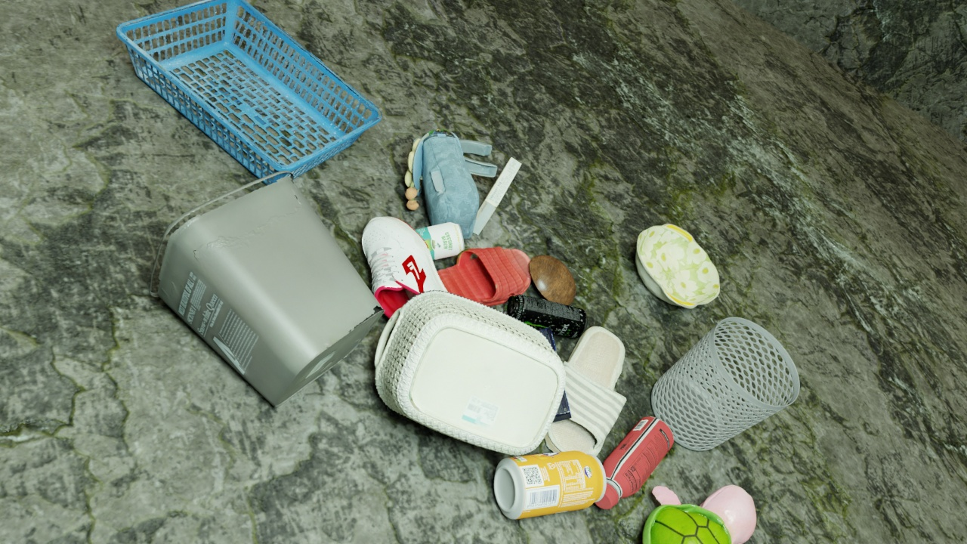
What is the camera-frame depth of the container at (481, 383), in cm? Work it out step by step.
Opposite edges: (380, 335), (559, 406)
Physical size parallel to the image plane ≈ 25.4 cm
Size in the image = √((559 − 380)² + (406 − 335)²) = 193 px
Focal length ≈ 690 px
Depth = focal length × physical size ÷ size in the image = 690 × 25.4 ÷ 193 = 90.8 cm
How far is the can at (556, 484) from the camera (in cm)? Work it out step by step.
Opposite edges: (493, 490), (605, 475)
Physical size parallel to the image plane ≈ 15.4 cm
Size in the image = √((605 − 493)² + (490 − 475)²) = 113 px
Depth = focal length × physical size ÷ size in the image = 690 × 15.4 ÷ 113 = 94.0 cm
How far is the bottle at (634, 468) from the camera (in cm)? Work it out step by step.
Opposite edges: (665, 423), (596, 506)
Physical size parallel to the image plane ≈ 16.0 cm
Size in the image = √((665 − 596)² + (506 − 423)²) = 108 px
Depth = focal length × physical size ÷ size in the image = 690 × 16.0 ÷ 108 = 102.2 cm
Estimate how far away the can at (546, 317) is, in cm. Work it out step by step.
Opposite edges: (505, 306), (585, 325)
Physical size parallel to the image plane ≈ 13.7 cm
Size in the image = √((585 − 505)² + (325 − 306)²) = 82 px
Depth = focal length × physical size ÷ size in the image = 690 × 13.7 ÷ 82 = 115.3 cm
